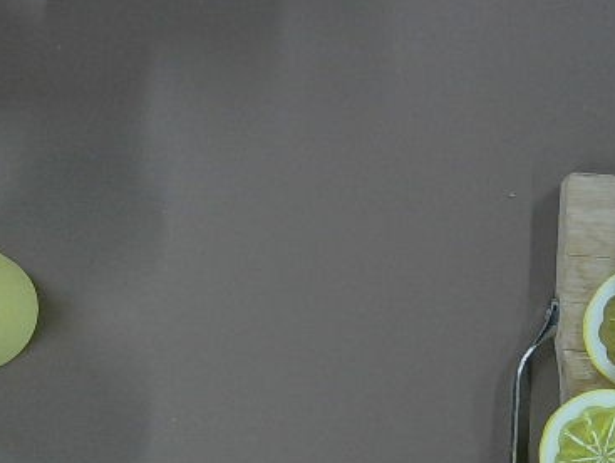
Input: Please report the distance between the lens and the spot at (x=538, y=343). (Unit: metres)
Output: About 0.359 m
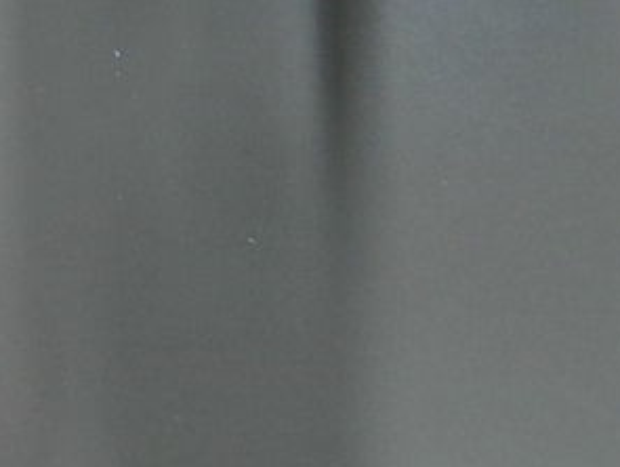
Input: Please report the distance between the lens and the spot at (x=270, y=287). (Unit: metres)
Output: About 0.377 m
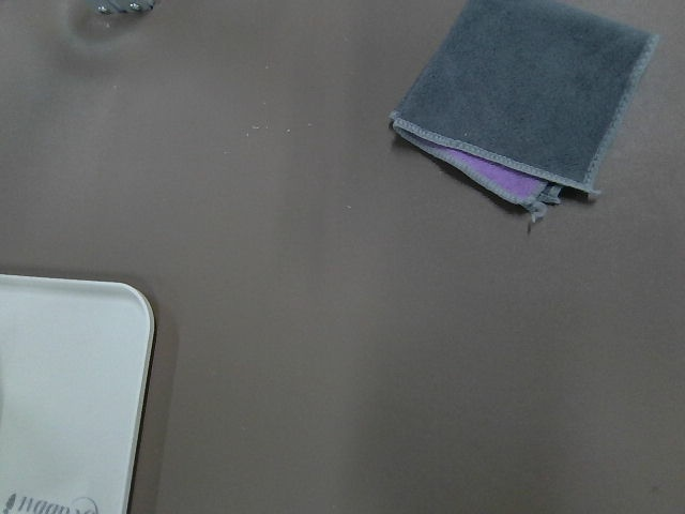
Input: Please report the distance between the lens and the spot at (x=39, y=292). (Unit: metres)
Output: About 0.410 m
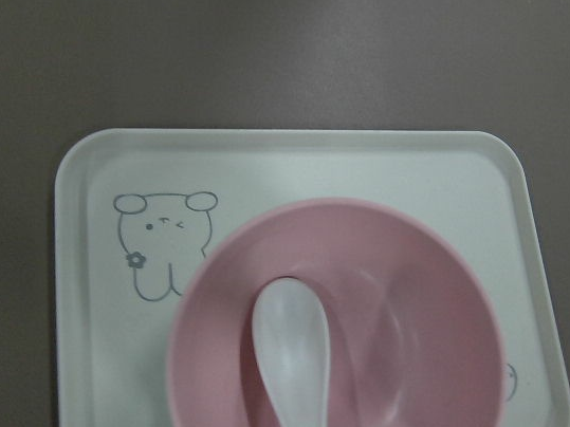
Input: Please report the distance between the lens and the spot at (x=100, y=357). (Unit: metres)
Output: About 0.269 m
